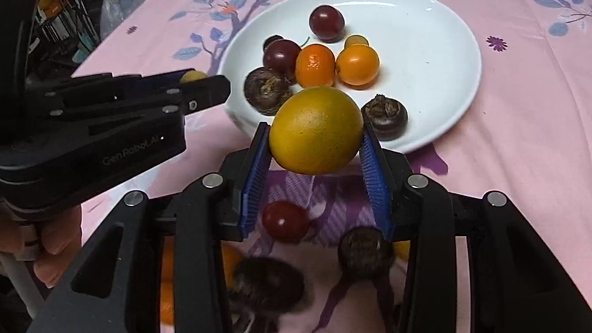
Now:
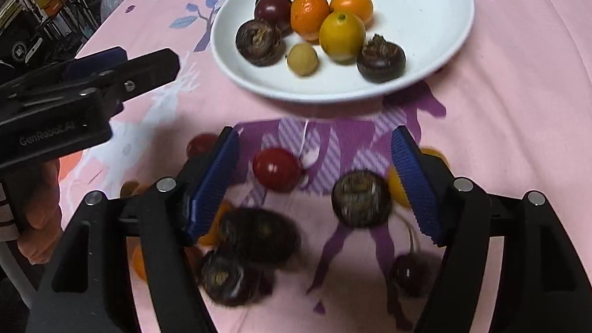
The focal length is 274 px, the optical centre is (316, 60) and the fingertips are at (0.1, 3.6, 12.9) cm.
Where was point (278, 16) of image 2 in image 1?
[286, 64]
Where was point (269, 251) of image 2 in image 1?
[278, 299]
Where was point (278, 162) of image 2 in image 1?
[286, 216]
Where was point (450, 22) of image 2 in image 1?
[457, 79]
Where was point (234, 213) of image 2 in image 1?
[245, 262]
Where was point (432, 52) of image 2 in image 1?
[438, 111]
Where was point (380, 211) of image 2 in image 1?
[383, 265]
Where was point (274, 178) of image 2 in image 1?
[282, 230]
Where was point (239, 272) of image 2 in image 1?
[250, 317]
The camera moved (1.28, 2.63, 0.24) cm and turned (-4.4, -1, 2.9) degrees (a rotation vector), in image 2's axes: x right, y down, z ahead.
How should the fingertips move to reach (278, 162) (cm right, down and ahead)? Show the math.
In image 1: (286, 216)
Lens distortion: too large to triangulate
Depth by eye ≈ 15.8 cm
Right of the camera ≈ -2.3 cm
Down from the camera ≈ 6.2 cm
From the fingertips = (right, down, depth) − fingertips = (-2.3, 6.2, 15.8) − (0.1, 3.6, 12.9) = (-2.4, 2.6, 2.9) cm
Would closing now pinch that exact spot? no
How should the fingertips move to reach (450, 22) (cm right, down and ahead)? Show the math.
In image 1: (457, 79)
Lens distortion: too large to triangulate
Depth by eye ≈ 21.7 cm
Right of the camera ≈ 11.7 cm
Down from the camera ≈ -3.3 cm
From the fingertips = (right, down, depth) − fingertips = (11.7, -3.3, 21.7) − (0.1, 3.6, 12.9) = (11.6, -6.9, 8.8) cm
Would closing now pinch that exact spot? no
